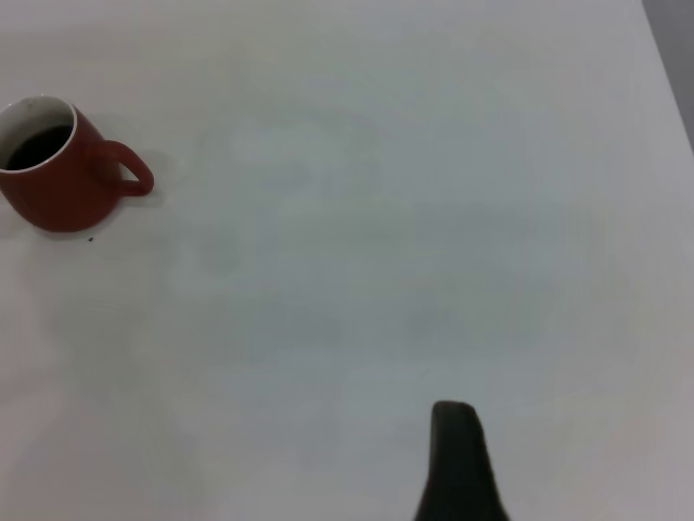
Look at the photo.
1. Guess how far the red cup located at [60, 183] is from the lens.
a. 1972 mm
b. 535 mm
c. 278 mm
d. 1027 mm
b.
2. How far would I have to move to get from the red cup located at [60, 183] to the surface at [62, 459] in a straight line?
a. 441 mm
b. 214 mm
b.
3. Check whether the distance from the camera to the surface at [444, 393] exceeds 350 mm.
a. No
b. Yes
b.
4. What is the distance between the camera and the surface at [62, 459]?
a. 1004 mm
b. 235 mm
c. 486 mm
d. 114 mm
c.
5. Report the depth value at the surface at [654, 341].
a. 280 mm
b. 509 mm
b.
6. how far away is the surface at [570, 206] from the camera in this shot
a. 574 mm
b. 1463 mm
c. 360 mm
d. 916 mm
a.
